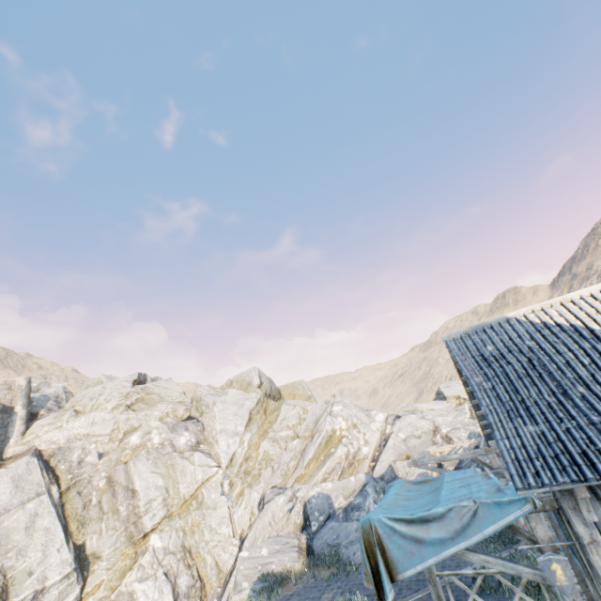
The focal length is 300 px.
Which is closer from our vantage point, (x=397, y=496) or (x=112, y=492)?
(x=397, y=496)

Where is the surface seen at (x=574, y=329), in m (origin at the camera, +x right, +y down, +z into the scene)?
(5.85, 0.61, 6.42)

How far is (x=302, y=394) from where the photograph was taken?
33531mm

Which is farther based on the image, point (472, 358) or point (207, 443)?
point (207, 443)

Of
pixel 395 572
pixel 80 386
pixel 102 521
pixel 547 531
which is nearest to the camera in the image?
pixel 547 531

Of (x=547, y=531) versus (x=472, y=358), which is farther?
(x=472, y=358)

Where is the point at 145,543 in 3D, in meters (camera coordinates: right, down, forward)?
(-9.94, 15.53, 19.22)

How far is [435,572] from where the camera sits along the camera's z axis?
7852mm

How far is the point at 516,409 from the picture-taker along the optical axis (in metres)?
5.67

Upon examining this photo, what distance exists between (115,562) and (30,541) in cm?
538

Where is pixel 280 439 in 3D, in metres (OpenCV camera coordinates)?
(-1.67, 11.51, 24.81)

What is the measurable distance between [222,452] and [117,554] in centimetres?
826

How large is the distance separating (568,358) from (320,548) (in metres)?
13.5

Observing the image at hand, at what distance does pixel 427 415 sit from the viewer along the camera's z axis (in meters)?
21.1

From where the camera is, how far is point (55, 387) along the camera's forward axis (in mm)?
28484

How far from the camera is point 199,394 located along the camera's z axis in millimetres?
29141

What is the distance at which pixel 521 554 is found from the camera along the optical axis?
962cm

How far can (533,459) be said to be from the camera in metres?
4.83

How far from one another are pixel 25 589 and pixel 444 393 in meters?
33.3

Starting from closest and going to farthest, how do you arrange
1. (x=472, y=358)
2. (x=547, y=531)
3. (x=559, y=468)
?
(x=559, y=468) < (x=547, y=531) < (x=472, y=358)

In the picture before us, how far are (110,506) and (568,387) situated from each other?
1082 inches

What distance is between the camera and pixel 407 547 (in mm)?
5852

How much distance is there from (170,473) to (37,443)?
1093cm
